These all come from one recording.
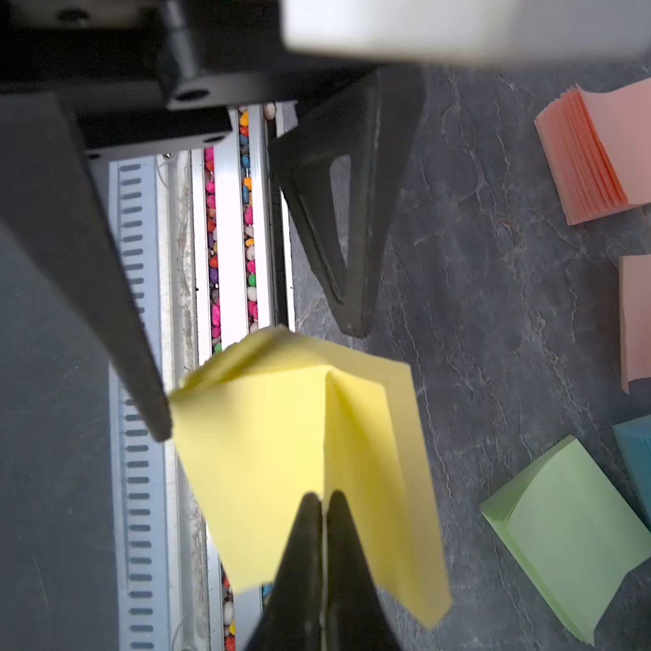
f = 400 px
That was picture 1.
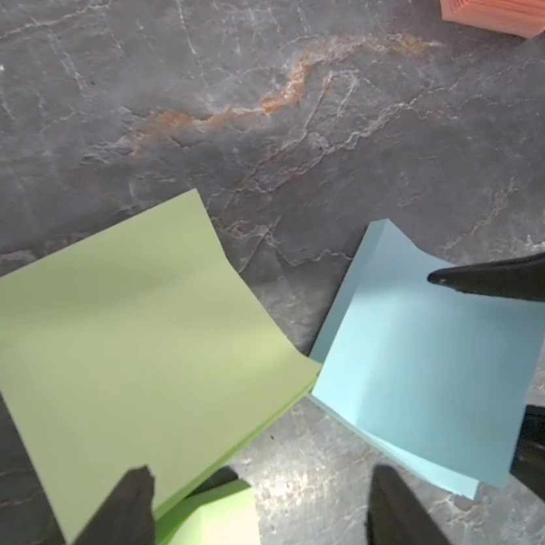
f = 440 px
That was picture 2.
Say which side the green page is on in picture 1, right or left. Right
